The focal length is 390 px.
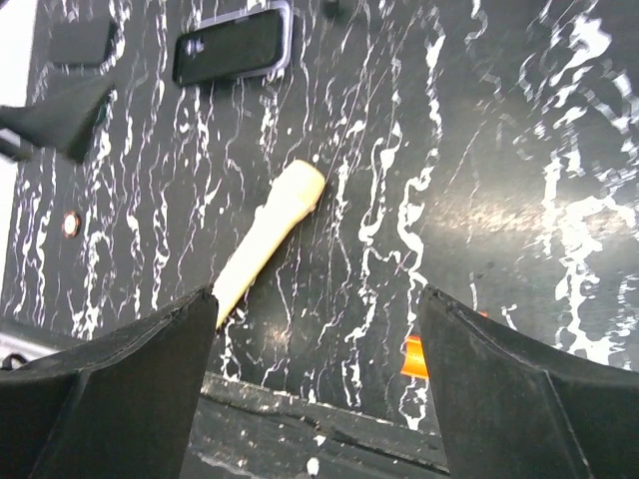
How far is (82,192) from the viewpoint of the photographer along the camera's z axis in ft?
1.965

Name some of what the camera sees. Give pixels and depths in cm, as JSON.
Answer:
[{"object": "lavender phone case", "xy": [288, 38], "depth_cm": 44.5}]

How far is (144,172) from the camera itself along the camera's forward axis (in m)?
0.541

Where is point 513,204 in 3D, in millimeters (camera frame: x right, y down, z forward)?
(167, -34, 335)

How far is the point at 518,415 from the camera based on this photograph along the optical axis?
0.074m

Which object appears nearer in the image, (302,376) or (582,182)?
(582,182)

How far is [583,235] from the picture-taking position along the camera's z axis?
1.020ft

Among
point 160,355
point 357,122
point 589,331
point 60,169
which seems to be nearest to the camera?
point 160,355

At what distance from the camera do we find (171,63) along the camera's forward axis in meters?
0.534

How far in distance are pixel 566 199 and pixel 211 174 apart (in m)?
0.381

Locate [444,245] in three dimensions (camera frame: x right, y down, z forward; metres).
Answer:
(0.114, 0.002, 0.358)

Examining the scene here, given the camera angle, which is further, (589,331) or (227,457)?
(227,457)

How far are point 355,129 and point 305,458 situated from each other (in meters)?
0.347

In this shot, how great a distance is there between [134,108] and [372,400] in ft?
1.663

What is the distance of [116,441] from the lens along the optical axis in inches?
3.01

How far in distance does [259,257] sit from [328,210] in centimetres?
8.9

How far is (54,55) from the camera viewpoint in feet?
2.159

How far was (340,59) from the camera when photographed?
42.0 cm
